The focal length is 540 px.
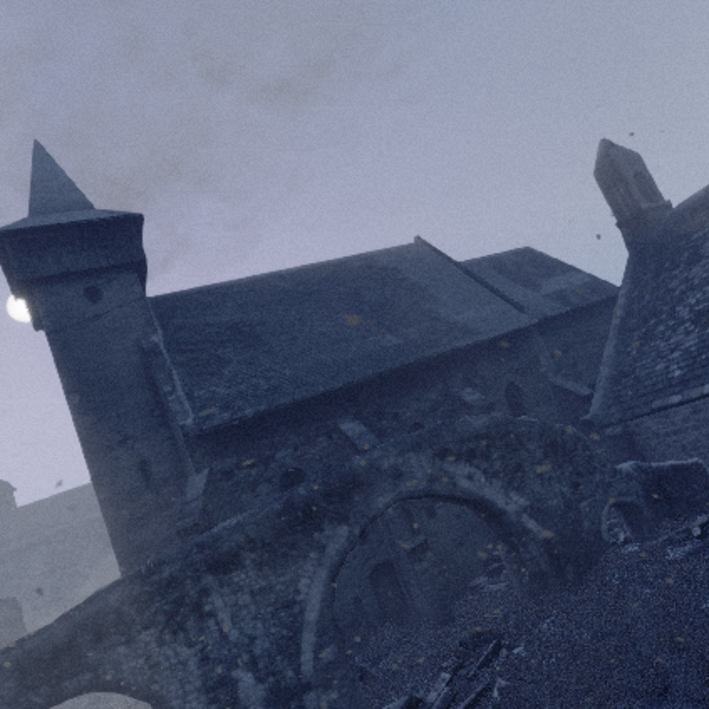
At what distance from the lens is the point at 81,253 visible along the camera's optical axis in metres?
18.0

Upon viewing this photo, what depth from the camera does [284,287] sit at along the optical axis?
70.0 feet

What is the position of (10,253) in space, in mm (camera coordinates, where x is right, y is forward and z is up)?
(-10451, 17216, 3030)

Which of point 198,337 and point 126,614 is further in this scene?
point 198,337

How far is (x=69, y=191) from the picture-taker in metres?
19.9

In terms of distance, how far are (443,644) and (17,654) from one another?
314 inches

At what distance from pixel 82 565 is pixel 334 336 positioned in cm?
2697

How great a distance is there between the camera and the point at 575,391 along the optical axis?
18813mm

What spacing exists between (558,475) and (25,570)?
117 feet

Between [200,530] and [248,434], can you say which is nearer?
[200,530]

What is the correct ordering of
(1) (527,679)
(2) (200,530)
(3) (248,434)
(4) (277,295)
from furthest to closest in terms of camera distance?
(4) (277,295), (3) (248,434), (2) (200,530), (1) (527,679)

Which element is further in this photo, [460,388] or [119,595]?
[460,388]

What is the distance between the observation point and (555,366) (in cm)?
2017

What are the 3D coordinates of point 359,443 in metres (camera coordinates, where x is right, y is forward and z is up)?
(0.17, 15.33, -2.58)

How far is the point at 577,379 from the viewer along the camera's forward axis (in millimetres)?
20798

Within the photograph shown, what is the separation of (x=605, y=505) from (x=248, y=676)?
9.06 meters

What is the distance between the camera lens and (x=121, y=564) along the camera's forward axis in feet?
50.3

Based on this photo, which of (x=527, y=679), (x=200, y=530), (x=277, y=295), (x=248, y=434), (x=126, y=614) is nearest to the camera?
(x=527, y=679)

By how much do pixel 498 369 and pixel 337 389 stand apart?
21.4 ft

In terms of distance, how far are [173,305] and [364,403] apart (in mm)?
8101

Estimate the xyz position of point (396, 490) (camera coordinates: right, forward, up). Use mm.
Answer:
(941, 11679, -3009)

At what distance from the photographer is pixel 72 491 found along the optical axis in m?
50.1

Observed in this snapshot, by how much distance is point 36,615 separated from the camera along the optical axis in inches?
1250
